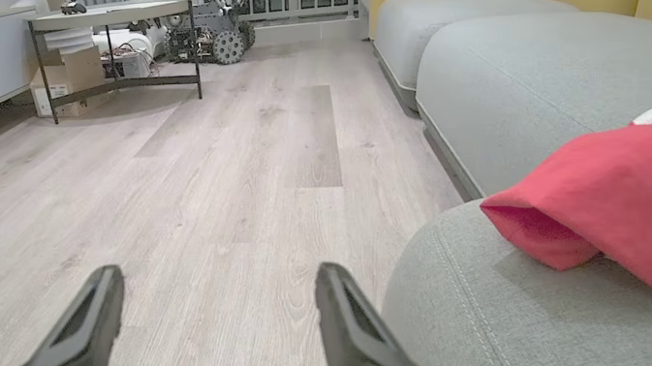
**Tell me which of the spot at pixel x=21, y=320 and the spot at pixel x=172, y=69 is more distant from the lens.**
The spot at pixel x=172, y=69 is more distant.

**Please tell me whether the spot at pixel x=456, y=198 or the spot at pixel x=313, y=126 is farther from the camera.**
The spot at pixel x=313, y=126, I'd say.

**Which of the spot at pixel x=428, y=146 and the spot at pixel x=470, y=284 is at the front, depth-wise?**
Pretty sure it's the spot at pixel x=470, y=284.

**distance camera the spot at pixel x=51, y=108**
Depth: 2.10 metres.

